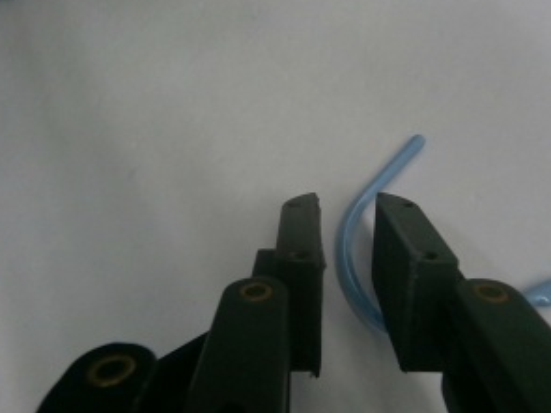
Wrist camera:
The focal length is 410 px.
<question>how far away is pixel <10, 296> from the camera in this shot</question>
<answer>11.8 centimetres</answer>
<question>From the camera's point of view, how much farther is pixel <62, 152> than pixel <426, 307>?</question>
<answer>6.2 centimetres</answer>
<question>What's the depth of pixel <550, 88> in this frame?</question>
<answer>12.1 centimetres</answer>
<question>Please determine whether pixel <494, 256> is closer to the camera than pixel <10, 182>.</question>
<answer>yes</answer>
